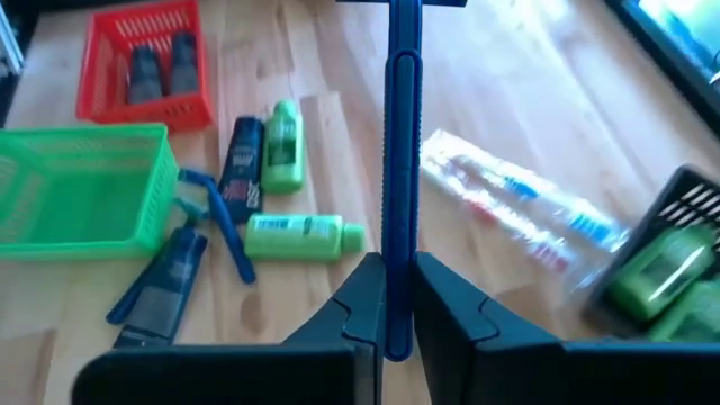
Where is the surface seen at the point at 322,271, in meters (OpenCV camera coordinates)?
(-0.038, 0.059, 0.307)

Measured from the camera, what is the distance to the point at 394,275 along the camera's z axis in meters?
0.10

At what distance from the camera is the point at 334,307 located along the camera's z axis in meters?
0.07

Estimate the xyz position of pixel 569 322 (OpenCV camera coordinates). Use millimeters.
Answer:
(159, 95, 285)

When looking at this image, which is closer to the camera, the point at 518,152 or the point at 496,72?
the point at 518,152

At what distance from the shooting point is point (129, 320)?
0.918 ft

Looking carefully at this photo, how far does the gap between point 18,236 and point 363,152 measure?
0.32 m

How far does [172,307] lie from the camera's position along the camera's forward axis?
282mm

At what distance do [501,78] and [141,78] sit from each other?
39.2 centimetres

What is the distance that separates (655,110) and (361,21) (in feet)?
1.14

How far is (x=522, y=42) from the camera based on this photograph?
437 millimetres

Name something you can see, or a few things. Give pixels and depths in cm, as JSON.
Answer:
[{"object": "thin dark-blue stick", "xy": [401, 134], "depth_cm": 9.7}]

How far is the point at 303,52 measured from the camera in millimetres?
433

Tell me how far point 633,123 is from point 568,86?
3.00 inches

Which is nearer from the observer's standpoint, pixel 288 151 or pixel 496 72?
pixel 288 151

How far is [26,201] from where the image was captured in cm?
32.8

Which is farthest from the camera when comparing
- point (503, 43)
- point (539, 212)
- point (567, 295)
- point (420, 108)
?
point (503, 43)

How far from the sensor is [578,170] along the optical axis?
35.1 cm
